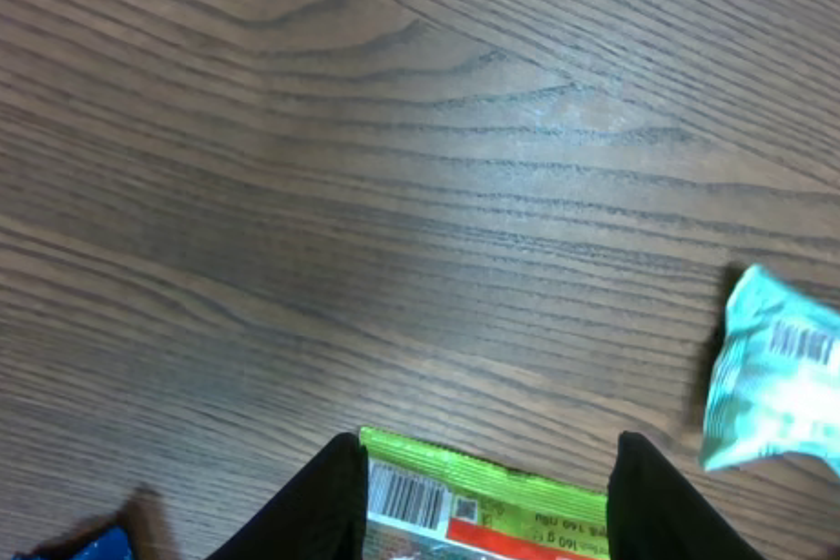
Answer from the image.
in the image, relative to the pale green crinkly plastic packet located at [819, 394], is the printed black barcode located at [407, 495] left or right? left
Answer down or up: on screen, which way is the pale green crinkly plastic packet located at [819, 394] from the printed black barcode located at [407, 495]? up
